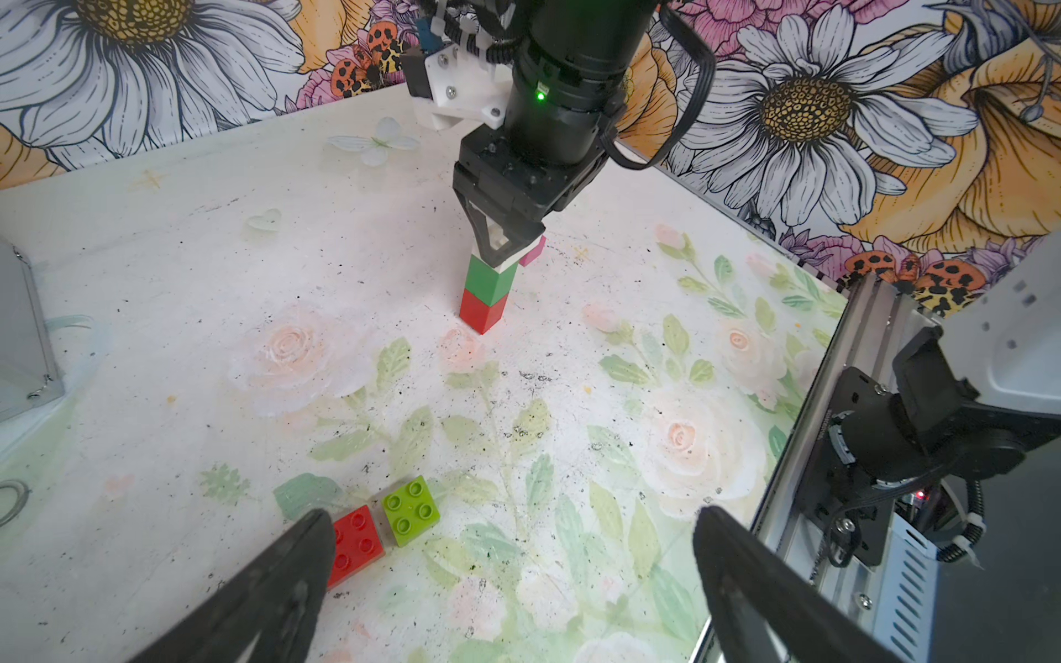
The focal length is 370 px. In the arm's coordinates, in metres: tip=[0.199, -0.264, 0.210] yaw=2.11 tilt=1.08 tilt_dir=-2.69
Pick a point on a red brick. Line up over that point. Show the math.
Red brick: pixel (355, 541)
Where the gripper would land: (470, 573)
Error right in the picture ≈ -0.078 m
Error up in the picture ≈ 0.015 m
Picture right, in the arm's axes = (cos(yaw), sin(yaw)) = (cos(2.11), sin(2.11)) = (-0.513, 0.858)
Picture up, in the arm's axes = (-sin(yaw), cos(yaw)) = (-0.858, -0.513)
Move = error right × picture right + error up × picture up = -0.078 × (-0.513, 0.858) + 0.015 × (-0.858, -0.513) = (0.027, -0.075) m
Goal = tip + move = (0.199, -0.264) + (0.027, -0.075) = (0.226, -0.339) m
Length of the move = √(0.027² + (-0.075)²) = 0.080 m
Lined up before the move (within 0.02 m)? 0.080 ≥ 0.02, so no
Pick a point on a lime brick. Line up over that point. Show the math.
Lime brick: pixel (411, 510)
Where the gripper would land: (470, 573)
Error right in the picture ≈ -0.044 m
Error up in the picture ≈ 0.035 m
Picture right, in the arm's axes = (cos(yaw), sin(yaw)) = (cos(2.11), sin(2.11)) = (-0.513, 0.858)
Picture up, in the arm's axes = (-sin(yaw), cos(yaw)) = (-0.858, -0.513)
Move = error right × picture right + error up × picture up = -0.044 × (-0.513, 0.858) + 0.035 × (-0.858, -0.513) = (-0.007, -0.056) m
Goal = tip + move = (0.199, -0.264) + (-0.007, -0.056) = (0.192, -0.320) m
Length of the move = √((-0.007)² + (-0.056)²) = 0.056 m
Lined up before the move (within 0.02 m)? 0.056 ≥ 0.02, so no
